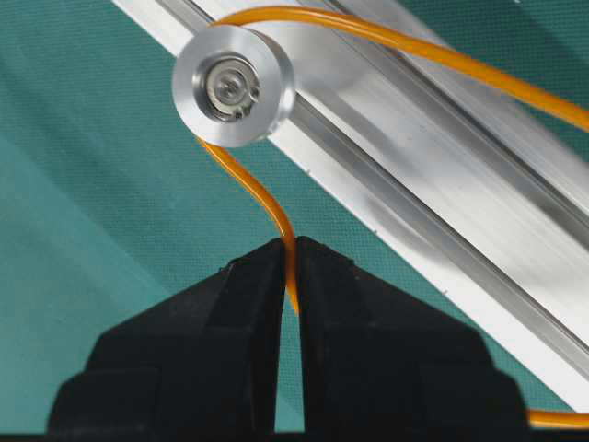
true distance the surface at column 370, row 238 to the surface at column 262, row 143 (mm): 55
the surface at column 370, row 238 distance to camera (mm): 225
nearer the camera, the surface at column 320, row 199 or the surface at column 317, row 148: surface at column 317, row 148
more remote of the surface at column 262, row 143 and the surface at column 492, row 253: surface at column 262, row 143
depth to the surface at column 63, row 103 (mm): 248
